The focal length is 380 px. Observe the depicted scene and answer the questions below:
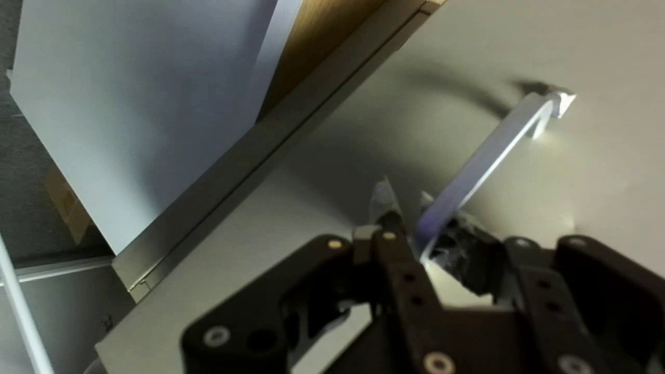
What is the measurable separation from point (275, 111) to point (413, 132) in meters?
0.179

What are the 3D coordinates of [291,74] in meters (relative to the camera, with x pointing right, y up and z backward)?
(-0.041, 0.108, -0.364)

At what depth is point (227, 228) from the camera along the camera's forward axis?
0.771 ft

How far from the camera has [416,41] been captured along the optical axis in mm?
273

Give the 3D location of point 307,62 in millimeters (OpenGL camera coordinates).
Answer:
(-27, 121, -370)

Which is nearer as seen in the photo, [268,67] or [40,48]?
[268,67]

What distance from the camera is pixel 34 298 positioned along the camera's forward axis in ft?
3.603

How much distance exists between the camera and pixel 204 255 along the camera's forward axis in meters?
0.230

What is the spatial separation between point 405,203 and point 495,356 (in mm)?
124

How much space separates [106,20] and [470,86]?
0.542 metres

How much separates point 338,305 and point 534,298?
57 mm

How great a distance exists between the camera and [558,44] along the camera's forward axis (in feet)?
0.740

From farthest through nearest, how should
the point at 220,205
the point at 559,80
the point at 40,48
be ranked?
the point at 40,48
the point at 220,205
the point at 559,80

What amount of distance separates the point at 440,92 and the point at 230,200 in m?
0.192

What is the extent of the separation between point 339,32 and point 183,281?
0.277 metres

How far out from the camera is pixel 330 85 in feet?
1.198

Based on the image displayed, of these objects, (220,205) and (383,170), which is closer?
(383,170)

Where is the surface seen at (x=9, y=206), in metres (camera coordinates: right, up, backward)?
(-0.904, -0.054, -1.059)

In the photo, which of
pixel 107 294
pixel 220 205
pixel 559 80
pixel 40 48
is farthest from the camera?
pixel 107 294

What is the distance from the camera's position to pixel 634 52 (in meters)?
0.202

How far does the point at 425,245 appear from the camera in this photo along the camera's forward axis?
14.3 cm

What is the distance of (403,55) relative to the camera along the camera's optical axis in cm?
27.0

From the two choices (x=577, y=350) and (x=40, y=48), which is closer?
(x=577, y=350)
